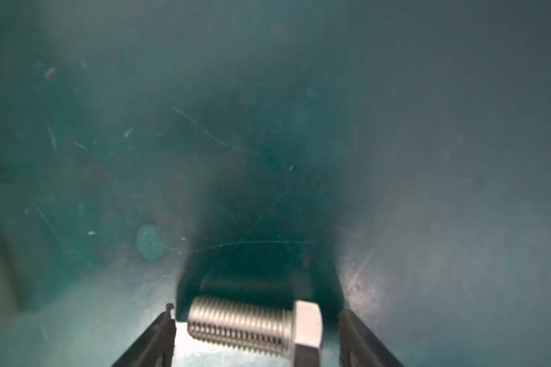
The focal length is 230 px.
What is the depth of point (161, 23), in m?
0.087
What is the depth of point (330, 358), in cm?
10.1
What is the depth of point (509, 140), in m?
0.085
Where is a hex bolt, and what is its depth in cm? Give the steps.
Location: (277, 331)
Opposite edges: (188, 319), (321, 345)
Apparent span = √((321 - 188)² + (345 - 319)²) = 136 px
Real span ≈ 5.1 cm
Distance from the camera = focal length × real span / apparent span = 230 × 5.1 / 136 = 8.6 cm
